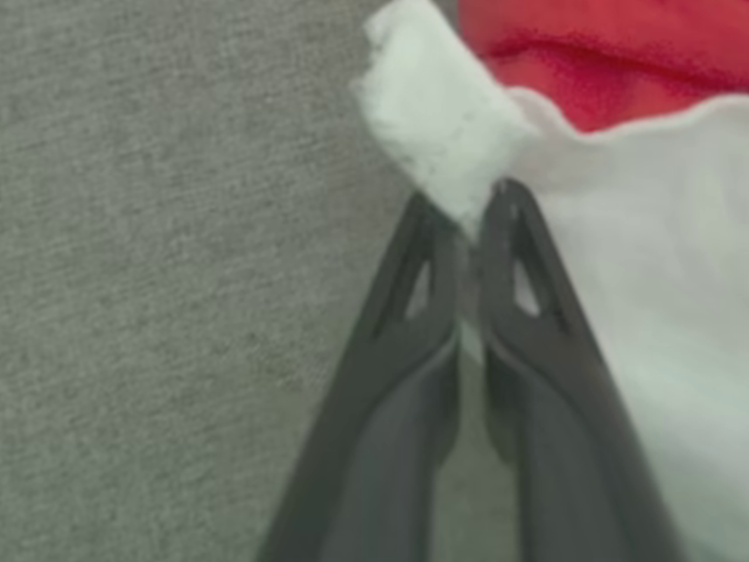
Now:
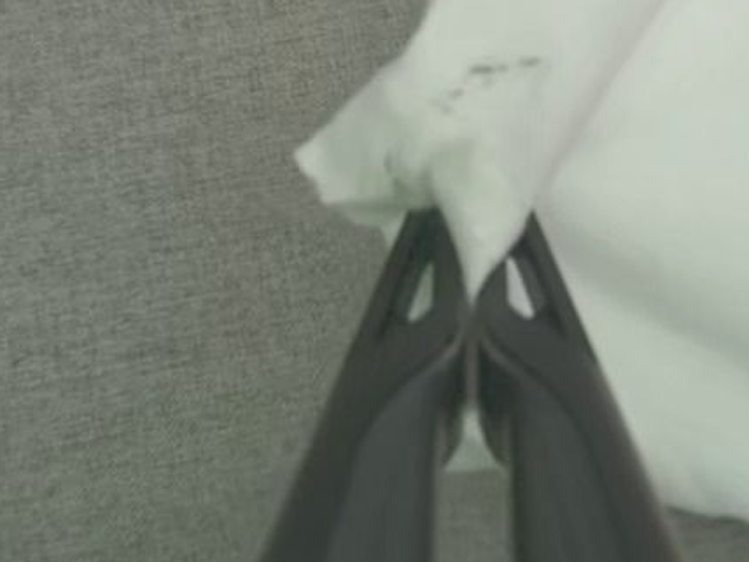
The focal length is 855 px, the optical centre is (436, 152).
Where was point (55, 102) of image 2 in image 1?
out of view
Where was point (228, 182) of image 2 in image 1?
out of view
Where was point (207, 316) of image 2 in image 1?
out of view
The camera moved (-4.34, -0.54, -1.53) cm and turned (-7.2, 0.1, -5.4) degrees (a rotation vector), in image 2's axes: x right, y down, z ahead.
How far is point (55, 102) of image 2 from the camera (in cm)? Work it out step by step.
Match in image 1: out of view, so can't triangulate
Depth ≈ 16.5 cm
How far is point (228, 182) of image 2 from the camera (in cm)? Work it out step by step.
Match in image 1: out of view, so can't triangulate
Depth ≈ 16.1 cm
